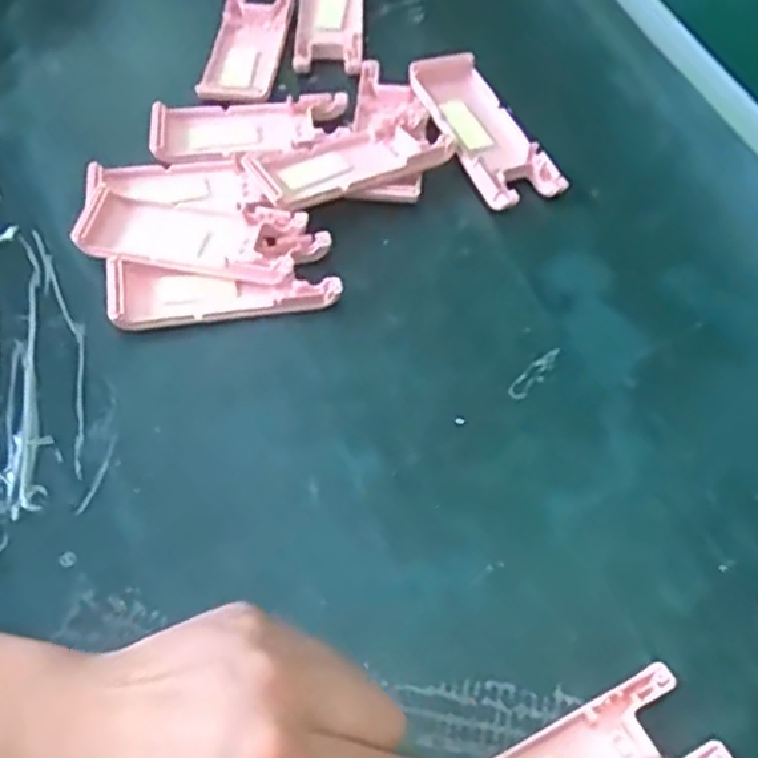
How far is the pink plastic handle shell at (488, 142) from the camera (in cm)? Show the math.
Endpoints: (440, 56), (548, 198)
Physical size ≈ 9.4 cm
Size in the image = sqrt((548 - 440)^2 + (198 - 56)^2) = 178 px
Focal length ≈ 820 px
Distance = focal length * physical size / size in the image = 820 * 9.4 / 178 = 43.3 cm
